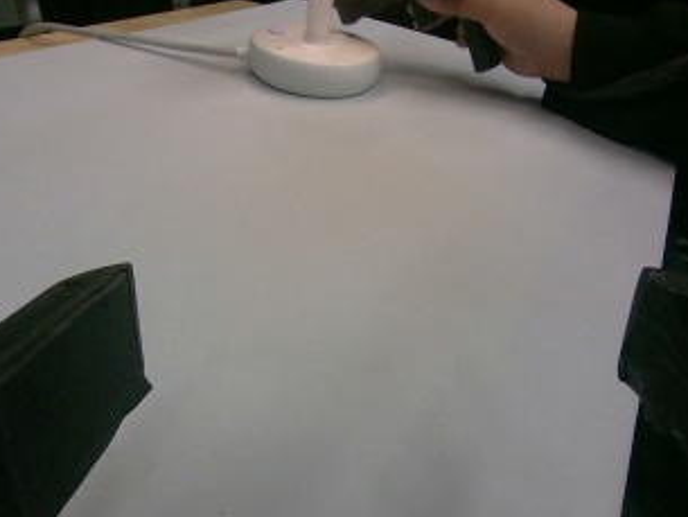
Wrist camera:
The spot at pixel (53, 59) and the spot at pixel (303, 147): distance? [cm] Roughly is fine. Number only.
25
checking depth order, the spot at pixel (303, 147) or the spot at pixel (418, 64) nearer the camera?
spot at pixel (303, 147)
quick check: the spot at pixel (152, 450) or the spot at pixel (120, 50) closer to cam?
spot at pixel (152, 450)
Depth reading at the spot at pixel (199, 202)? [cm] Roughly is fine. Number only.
27
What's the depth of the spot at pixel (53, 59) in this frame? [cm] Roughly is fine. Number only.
41
